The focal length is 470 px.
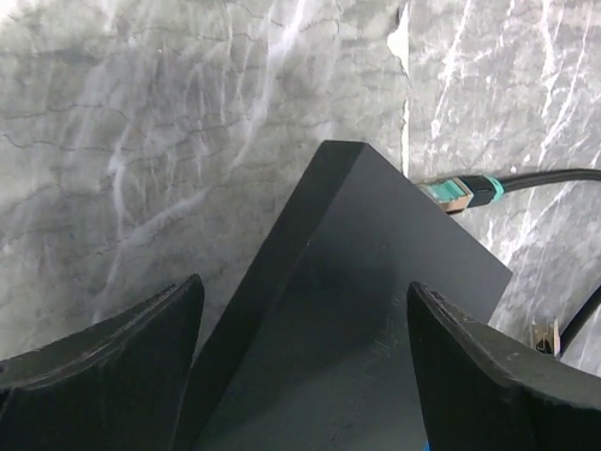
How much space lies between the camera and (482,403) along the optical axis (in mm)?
77

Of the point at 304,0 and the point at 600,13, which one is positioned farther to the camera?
the point at 600,13

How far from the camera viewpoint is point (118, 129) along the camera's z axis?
0.135 meters

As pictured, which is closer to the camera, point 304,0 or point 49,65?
point 49,65

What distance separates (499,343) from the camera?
3.63 inches

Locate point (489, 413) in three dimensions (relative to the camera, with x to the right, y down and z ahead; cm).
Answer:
(3.0, 3.0, 7.3)

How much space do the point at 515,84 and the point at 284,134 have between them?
122 mm

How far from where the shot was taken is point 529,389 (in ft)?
0.211

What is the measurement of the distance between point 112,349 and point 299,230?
0.073 meters

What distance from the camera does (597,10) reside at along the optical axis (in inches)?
9.20

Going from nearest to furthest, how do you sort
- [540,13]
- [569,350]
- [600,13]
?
[540,13], [600,13], [569,350]

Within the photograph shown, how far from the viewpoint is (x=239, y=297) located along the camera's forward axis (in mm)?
157

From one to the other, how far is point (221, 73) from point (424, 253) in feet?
0.301

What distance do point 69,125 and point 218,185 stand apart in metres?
0.045

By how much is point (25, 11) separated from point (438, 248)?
143 mm

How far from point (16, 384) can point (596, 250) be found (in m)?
0.302

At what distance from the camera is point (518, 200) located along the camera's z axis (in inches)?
9.02

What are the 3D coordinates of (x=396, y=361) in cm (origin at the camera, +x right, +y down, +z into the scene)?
(3.5, 5.0, 17.1)

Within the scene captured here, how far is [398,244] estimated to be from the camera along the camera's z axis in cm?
16.1

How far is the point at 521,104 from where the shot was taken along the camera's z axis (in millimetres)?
217

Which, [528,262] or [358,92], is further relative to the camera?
[528,262]

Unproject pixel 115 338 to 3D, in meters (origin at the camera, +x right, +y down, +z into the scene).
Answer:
(-0.037, 0.023, 0.095)

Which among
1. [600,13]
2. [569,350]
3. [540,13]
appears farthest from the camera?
[569,350]
